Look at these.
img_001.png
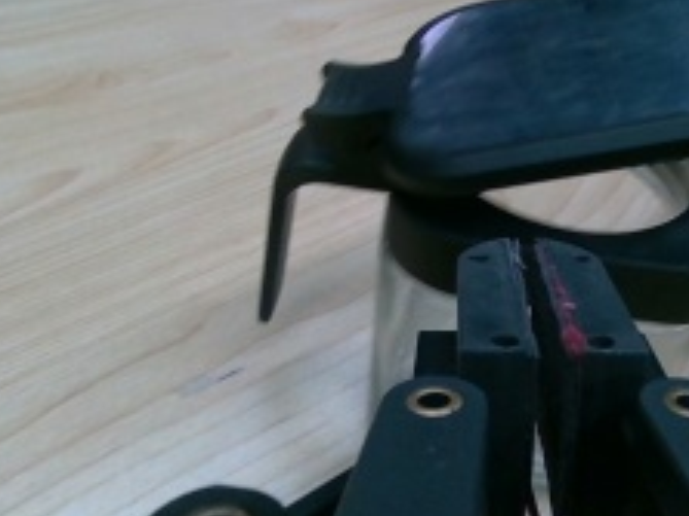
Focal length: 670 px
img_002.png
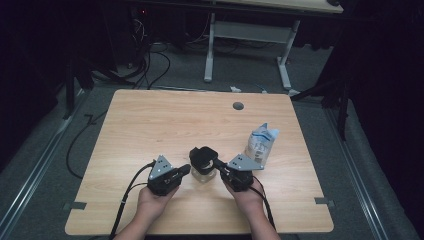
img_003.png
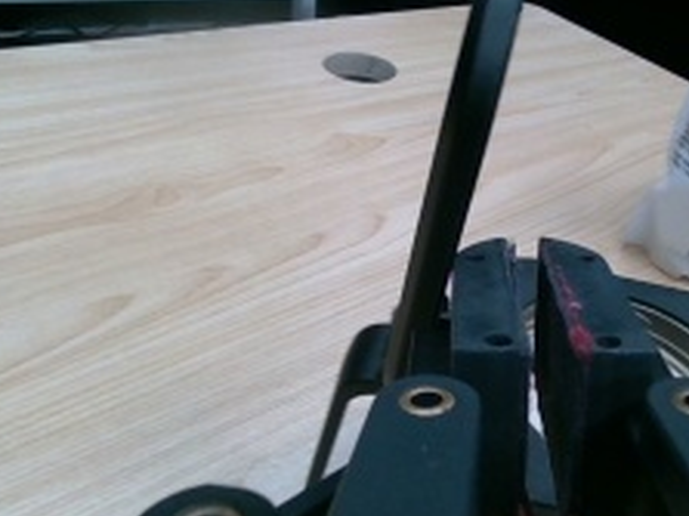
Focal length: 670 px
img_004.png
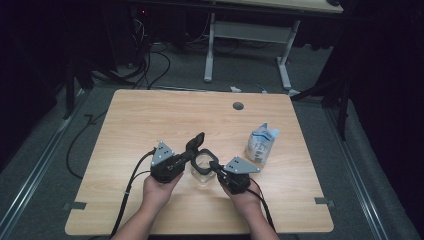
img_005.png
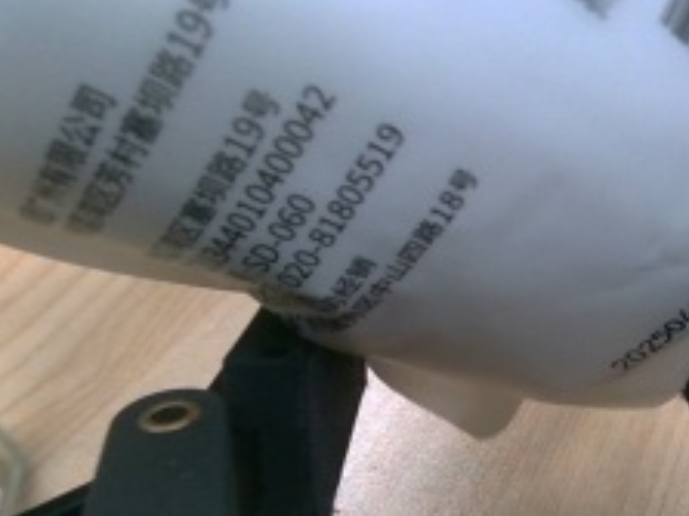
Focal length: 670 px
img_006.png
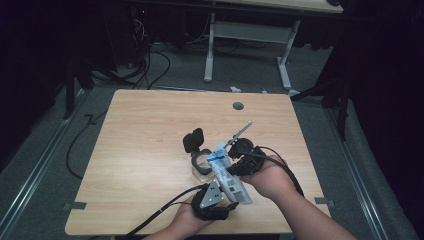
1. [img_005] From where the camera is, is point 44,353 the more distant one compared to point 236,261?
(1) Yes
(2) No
1
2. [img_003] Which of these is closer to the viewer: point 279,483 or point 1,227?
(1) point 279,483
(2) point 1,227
1
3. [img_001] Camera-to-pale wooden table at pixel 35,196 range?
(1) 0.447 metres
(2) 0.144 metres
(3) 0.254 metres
3
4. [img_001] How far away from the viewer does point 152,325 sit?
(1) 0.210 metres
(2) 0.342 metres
1
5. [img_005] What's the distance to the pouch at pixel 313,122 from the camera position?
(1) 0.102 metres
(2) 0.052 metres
2
